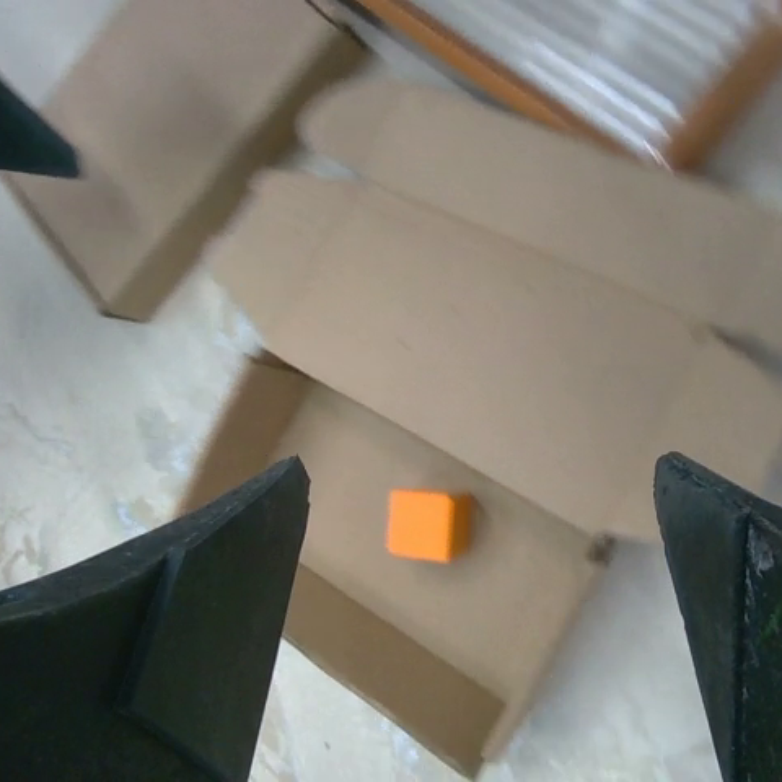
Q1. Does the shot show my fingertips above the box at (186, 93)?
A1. no

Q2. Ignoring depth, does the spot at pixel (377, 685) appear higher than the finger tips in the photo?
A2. no

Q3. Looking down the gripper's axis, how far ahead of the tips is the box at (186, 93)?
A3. 25.6cm

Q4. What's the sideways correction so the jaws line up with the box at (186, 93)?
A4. left: 15.7cm

